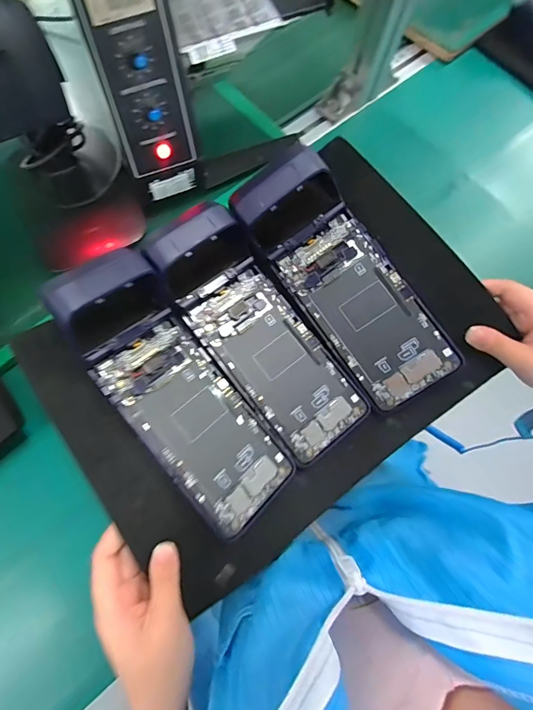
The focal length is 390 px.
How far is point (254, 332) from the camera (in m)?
0.306
